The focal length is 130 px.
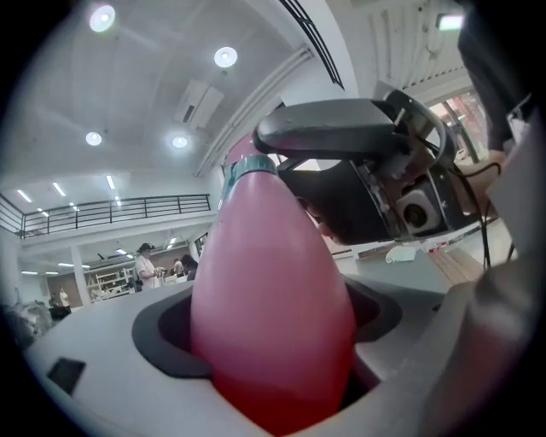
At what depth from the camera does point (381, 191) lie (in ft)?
0.235

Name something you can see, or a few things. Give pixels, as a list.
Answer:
- collar [250, 166]

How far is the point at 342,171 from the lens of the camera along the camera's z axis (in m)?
0.095

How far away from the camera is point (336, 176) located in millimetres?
100

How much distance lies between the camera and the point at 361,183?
0.278 feet

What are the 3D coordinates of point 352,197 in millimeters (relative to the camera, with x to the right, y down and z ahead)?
(63, -16, 94)

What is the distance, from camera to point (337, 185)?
10.1 centimetres

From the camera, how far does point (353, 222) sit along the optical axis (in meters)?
0.099

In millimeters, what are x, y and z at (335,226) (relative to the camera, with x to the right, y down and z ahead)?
(56, 9, 111)

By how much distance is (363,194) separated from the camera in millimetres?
86

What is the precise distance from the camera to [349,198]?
0.316 ft
